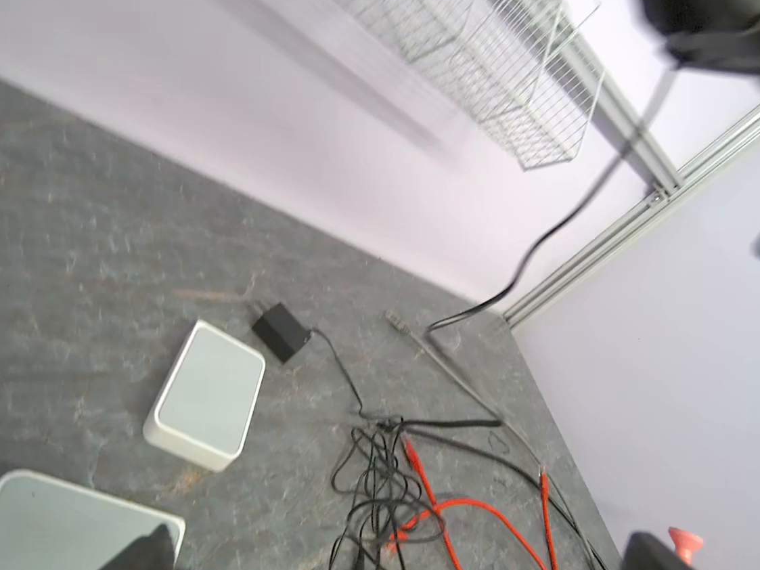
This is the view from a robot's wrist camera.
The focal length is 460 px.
Someone directly behind the camera, looking where it looks, wants to face the smaller white box at (199, 418). Should they turn left or right? Left
In the camera image, does the black adapter fail to be on the gripper's right? Yes
